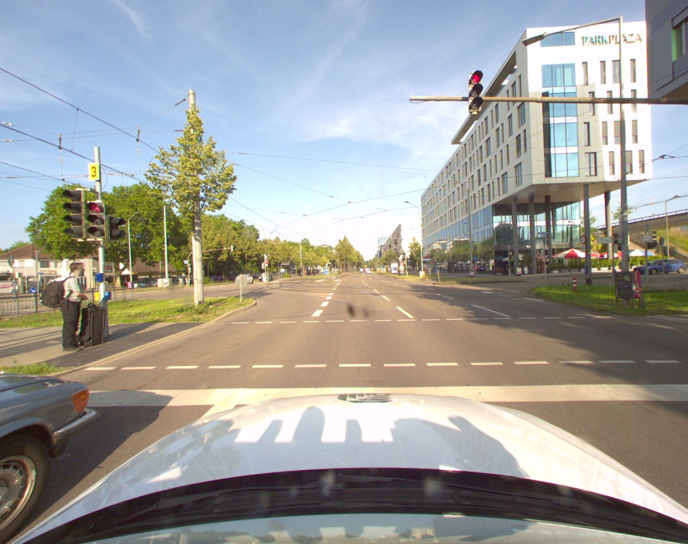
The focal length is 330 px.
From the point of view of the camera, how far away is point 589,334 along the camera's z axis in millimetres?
6903

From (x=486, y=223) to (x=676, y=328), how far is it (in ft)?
157

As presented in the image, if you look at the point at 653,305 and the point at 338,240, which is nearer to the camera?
the point at 653,305

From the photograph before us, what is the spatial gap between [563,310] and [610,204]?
141 ft

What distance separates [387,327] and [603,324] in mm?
5606

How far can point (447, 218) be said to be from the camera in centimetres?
7472

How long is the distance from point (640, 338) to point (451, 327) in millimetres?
3801

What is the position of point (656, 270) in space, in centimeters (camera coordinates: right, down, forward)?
(3067, -11, 3036)

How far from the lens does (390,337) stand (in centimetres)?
702

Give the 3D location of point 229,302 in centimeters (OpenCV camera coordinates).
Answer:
(-534, 140, 1557)

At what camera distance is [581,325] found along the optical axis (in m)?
7.88

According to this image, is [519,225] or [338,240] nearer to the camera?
[519,225]

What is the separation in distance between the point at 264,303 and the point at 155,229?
4464 cm

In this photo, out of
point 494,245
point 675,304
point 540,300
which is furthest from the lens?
point 494,245

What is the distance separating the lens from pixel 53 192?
141 ft

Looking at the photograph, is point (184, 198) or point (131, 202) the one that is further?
point (131, 202)

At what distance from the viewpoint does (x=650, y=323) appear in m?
7.95

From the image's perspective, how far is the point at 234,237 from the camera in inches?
2697

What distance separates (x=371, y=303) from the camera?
13861 mm

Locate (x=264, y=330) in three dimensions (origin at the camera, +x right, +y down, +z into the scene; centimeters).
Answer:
(-203, 148, 852)

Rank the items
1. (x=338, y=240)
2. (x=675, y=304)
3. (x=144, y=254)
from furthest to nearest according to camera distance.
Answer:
1. (x=338, y=240)
2. (x=144, y=254)
3. (x=675, y=304)

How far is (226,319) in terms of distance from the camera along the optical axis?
1043cm

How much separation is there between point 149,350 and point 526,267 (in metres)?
55.0
